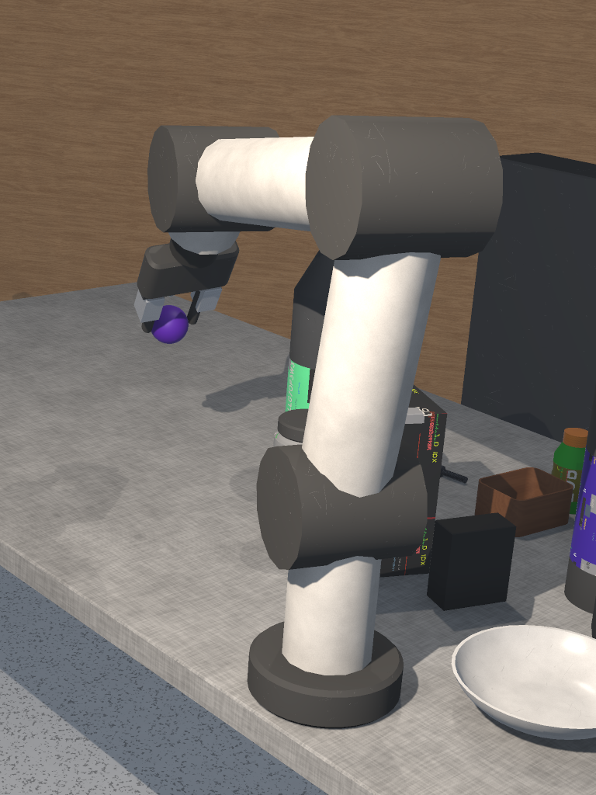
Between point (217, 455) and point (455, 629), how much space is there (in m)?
0.467

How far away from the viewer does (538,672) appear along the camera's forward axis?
119.0 cm

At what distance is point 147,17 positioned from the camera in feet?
12.702

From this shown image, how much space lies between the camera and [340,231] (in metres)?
0.934

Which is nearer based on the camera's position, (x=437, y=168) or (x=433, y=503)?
(x=437, y=168)

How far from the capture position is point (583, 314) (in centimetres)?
321.9

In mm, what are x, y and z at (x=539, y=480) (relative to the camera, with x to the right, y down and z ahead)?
(276, 95, 1552)

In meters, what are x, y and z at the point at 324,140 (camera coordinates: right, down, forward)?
(0.019, -0.180, 0.949)

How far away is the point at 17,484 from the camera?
59.51 inches

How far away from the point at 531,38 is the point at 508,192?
653 mm

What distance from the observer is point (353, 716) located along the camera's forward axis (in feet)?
3.577

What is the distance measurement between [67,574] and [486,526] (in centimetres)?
40.6

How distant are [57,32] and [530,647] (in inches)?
123.34

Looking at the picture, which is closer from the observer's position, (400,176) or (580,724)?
(400,176)

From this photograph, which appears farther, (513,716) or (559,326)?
(559,326)

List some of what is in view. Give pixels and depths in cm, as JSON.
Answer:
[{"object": "ball", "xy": [171, 325], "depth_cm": 148.3}, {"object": "tray", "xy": [529, 510], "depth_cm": 147.1}]

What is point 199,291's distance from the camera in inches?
57.43

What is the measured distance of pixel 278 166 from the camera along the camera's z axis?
107.0cm
